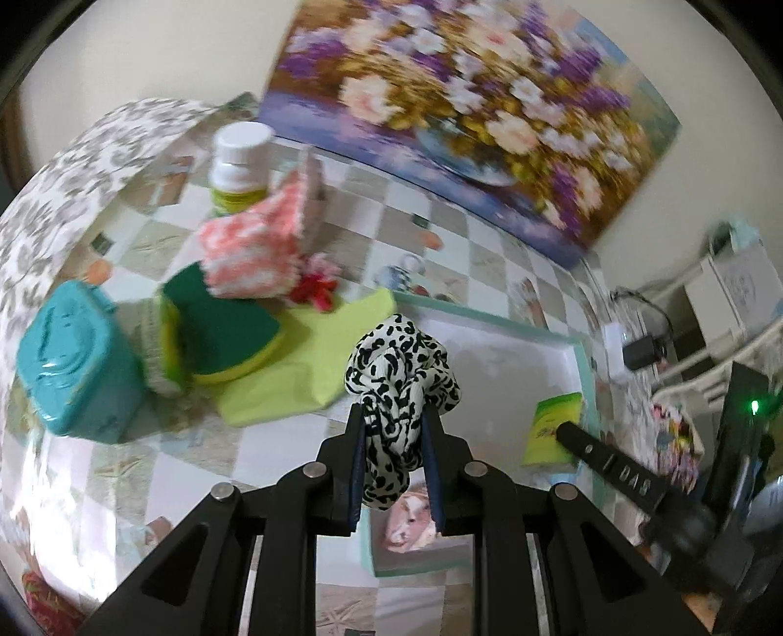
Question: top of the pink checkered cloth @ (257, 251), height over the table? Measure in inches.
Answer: 2.8

